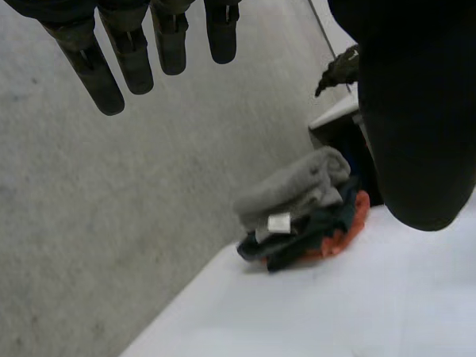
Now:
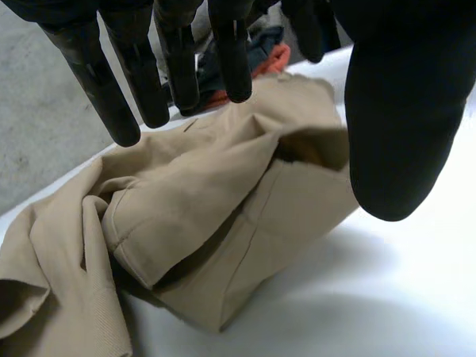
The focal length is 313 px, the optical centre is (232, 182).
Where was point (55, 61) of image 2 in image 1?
[131, 216]
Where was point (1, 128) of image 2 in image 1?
[81, 296]
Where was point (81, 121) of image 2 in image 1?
[152, 273]
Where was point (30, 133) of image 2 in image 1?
[107, 296]
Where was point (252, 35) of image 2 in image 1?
[340, 187]
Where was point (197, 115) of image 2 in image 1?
[286, 271]
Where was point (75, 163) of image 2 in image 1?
[147, 321]
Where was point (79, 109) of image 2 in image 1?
[151, 261]
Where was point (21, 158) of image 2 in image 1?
[97, 326]
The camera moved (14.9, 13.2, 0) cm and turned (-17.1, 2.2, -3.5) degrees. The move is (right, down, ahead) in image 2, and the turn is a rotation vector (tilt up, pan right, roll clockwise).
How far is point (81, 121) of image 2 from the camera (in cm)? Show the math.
Same point in image 1: (152, 273)
Lens distortion: small
With the camera's turn undone = (152, 273) rotated by (17.1, -2.2, 3.5) degrees = (140, 172)
Parallax in x = 140 - 81 = 59 px
Pixels from centre = 140 - 232 = -92 px
Depth = (focal length * move right - pixels from centre * move ahead) / parallax = (313 * 14.9 - (-92) * 0) / 59 = (4663.7 - 0) / 59 = 4663.7 / 59 = 79.0 cm
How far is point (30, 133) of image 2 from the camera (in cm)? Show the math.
Same point in image 1: (107, 296)
Lens distortion: small
With the camera's turn undone = (107, 296) rotated by (17.1, -2.2, 3.5) degrees = (97, 191)
Parallax in x = 97 - 30 = 67 px
Pixels from centre = 97 - 232 = -135 px
Depth = (focal length * move right - pixels from centre * move ahead) / parallax = (313 * 14.9 - (-135) * 0) / 67 = (4663.7 - 0) / 67 = 4663.7 / 67 = 69.6 cm
